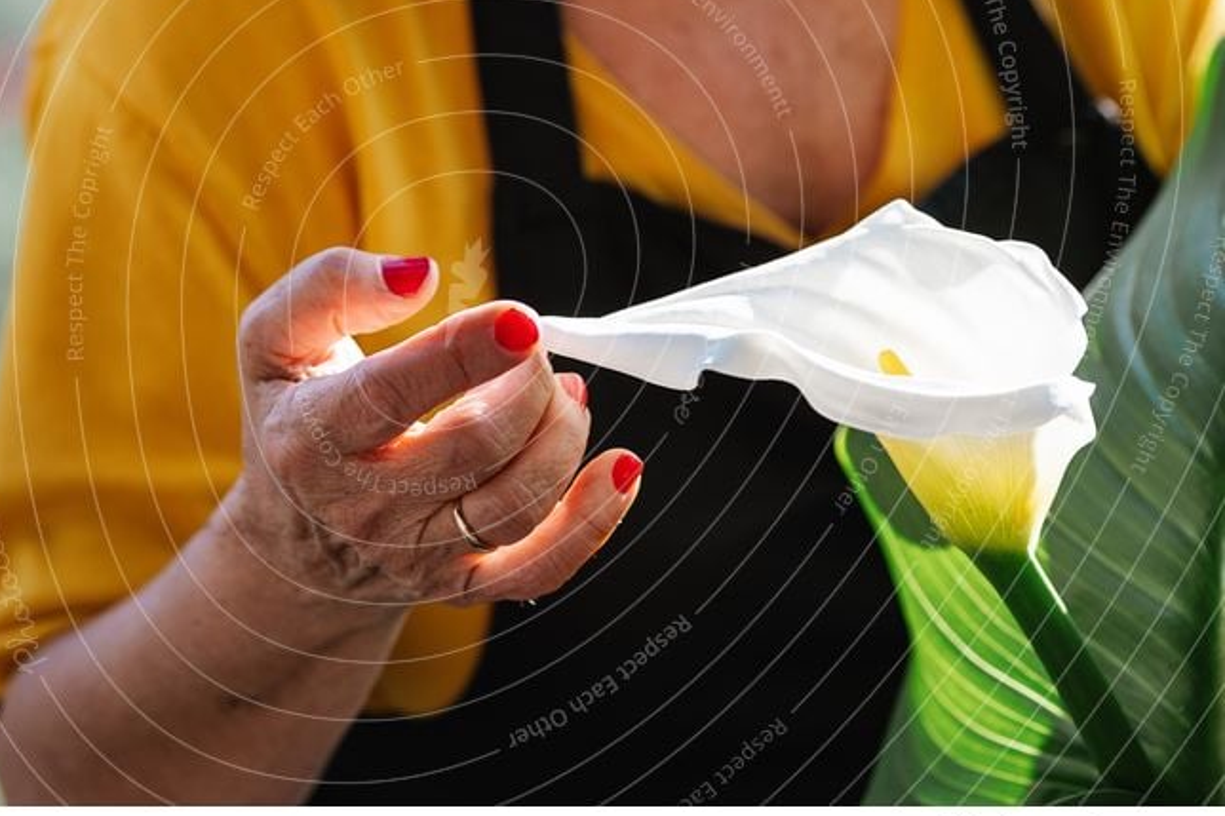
1. how far away is the point at column 128, row 465 from the camera in this shot
(in m) Digits only.
0.884
2. What is the direct line distance between the point at column 128, row 465 and the white calla lily flower at column 893, row 356 (m)? Digits only.
0.239
3. Distance of the point at column 925, row 440 relative to the point at column 1168, row 584 (m)? Digits only.
0.120
